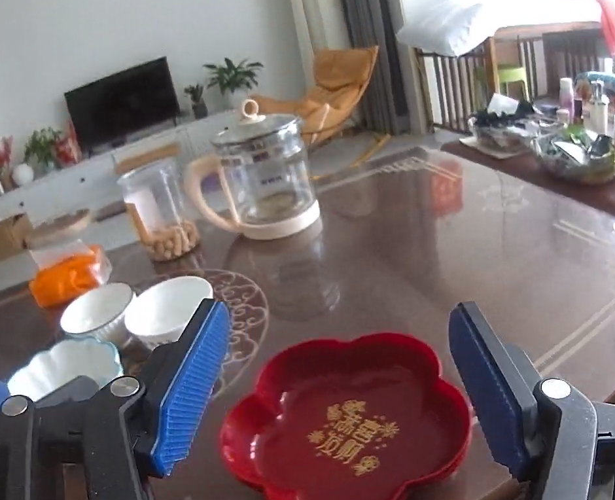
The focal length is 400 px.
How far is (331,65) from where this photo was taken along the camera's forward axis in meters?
2.463

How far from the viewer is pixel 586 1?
68.15 inches

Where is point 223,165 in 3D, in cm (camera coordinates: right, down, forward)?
(-13.8, -13.6, 64.0)

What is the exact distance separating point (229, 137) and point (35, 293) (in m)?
0.454

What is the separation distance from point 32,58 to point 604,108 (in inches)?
140.27

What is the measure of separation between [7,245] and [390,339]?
124.37 inches

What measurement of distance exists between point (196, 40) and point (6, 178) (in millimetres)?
1963

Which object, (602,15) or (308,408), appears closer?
(308,408)

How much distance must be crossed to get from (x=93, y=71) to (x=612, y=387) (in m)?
3.382

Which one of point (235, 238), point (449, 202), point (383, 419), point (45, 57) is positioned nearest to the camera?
point (383, 419)

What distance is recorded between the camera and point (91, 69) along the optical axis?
2.597 meters

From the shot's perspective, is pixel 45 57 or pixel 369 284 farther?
pixel 45 57

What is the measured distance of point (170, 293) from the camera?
1.651 ft

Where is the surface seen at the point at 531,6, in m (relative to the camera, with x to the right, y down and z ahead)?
(1.245, -1.326, 1.694)

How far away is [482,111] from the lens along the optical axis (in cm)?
99.1

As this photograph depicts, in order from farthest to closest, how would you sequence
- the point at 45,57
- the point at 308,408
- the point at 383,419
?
the point at 45,57
the point at 308,408
the point at 383,419

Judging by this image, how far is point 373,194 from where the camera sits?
744 millimetres

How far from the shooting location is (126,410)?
0.251ft

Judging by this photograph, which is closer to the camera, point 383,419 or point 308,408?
point 383,419

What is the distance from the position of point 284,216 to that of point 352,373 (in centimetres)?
37.7

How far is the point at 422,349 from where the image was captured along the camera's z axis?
0.315 m

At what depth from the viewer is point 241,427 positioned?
304mm

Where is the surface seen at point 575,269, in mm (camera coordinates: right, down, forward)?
(320, 33, 410)
